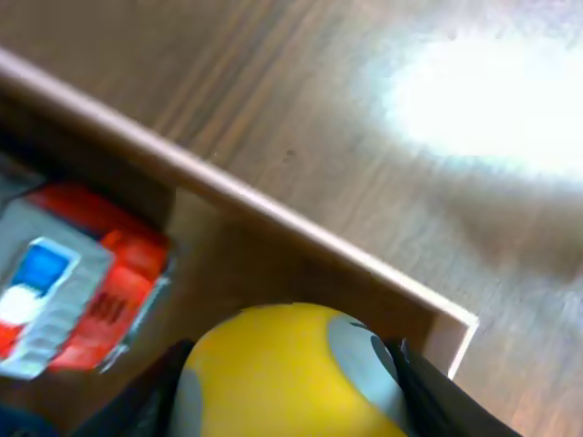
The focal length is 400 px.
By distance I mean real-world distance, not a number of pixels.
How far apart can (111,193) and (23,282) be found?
74mm

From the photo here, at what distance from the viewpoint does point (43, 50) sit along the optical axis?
0.523ft

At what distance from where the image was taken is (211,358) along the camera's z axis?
0.07 meters

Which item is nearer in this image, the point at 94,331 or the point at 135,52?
the point at 94,331

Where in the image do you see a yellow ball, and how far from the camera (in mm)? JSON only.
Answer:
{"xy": [287, 363], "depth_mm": 72}

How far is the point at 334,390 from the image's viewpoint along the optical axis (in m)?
0.07

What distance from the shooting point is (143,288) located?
12.6 centimetres

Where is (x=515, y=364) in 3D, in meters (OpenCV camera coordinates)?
(0.139, 0.091, 0.241)

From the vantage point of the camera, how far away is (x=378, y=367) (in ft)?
0.25

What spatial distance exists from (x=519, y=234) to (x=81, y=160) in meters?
0.24

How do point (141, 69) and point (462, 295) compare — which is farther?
point (462, 295)

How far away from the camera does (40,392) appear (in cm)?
15.9

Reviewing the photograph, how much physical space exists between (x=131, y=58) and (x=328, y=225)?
118 mm

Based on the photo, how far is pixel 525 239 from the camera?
0.24 m

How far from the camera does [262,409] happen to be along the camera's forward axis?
0.217ft

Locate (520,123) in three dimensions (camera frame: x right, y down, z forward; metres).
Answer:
(0.136, -0.057, 0.232)

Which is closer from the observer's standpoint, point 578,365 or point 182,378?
point 182,378

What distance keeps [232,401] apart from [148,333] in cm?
11.7
